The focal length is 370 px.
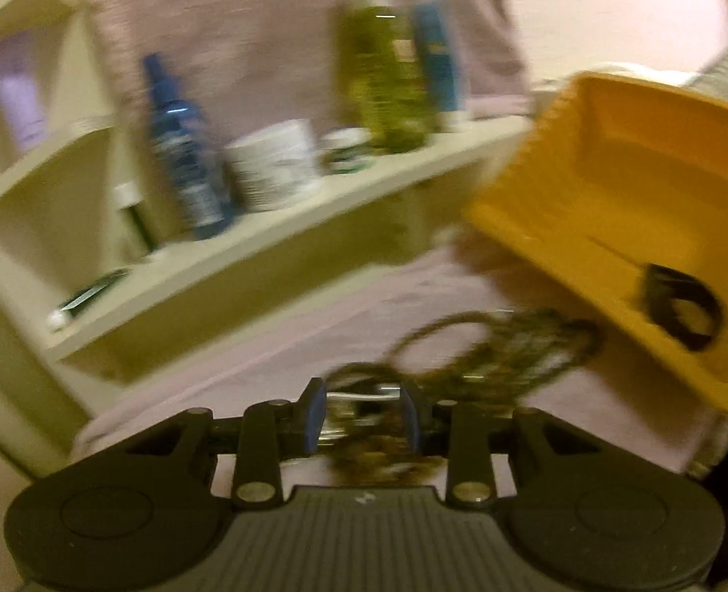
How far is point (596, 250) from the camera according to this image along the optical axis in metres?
0.259

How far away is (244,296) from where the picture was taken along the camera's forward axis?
357mm

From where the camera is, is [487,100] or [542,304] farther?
[487,100]

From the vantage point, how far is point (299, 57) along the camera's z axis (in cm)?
26.0

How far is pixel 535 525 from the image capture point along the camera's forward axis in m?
0.047

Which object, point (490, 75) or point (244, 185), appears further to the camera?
point (490, 75)

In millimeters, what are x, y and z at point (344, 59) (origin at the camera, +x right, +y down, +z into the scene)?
(-17, -207, 275)

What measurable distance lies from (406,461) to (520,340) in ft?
0.361

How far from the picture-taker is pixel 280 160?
0.246 metres

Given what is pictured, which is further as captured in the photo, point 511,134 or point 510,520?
point 511,134

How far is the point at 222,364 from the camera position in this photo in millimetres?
281

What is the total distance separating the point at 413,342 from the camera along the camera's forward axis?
0.830 ft

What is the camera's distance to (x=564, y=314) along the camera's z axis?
0.769 ft

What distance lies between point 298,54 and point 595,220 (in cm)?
29.4

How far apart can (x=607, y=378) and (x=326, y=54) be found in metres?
0.325

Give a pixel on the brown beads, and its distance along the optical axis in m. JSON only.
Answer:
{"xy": [503, 349], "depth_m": 0.223}

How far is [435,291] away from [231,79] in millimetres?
239

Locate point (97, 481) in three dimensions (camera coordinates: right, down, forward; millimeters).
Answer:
(-53, 36, 51)
